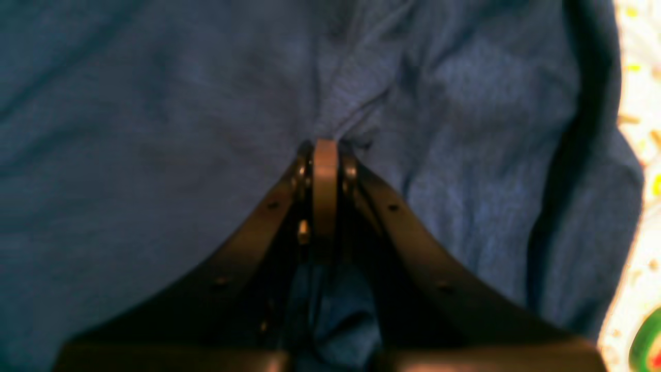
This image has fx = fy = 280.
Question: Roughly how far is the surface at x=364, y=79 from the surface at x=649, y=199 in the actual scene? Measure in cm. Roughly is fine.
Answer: 17

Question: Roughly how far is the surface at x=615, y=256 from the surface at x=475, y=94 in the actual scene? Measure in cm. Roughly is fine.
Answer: 11

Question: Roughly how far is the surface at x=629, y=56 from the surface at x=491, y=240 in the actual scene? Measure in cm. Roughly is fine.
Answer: 12

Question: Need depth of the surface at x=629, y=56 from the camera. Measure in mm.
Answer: 142

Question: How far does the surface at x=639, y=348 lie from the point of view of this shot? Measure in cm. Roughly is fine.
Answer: 16

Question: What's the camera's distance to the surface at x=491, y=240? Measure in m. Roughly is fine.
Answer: 0.15

